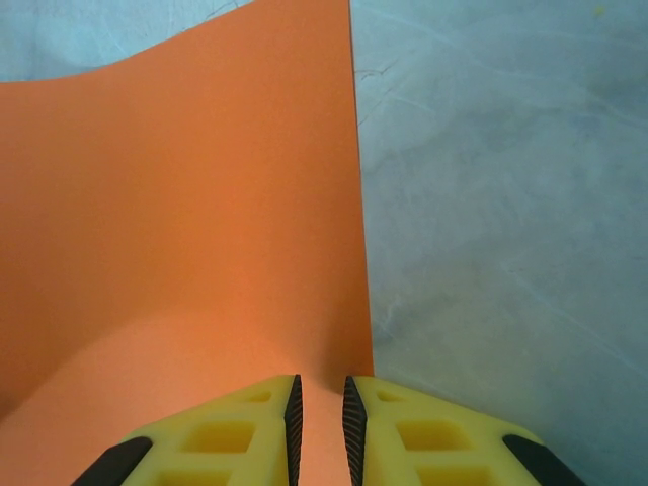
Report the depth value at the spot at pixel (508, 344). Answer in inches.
2.6 inches
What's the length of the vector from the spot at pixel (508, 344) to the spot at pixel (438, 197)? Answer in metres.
0.027 metres
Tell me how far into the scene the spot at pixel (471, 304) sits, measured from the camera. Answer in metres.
0.068 metres
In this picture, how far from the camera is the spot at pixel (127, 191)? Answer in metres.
0.126 metres
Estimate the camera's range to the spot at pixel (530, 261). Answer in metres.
0.060 metres
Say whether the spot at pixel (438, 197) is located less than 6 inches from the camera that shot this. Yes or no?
Yes
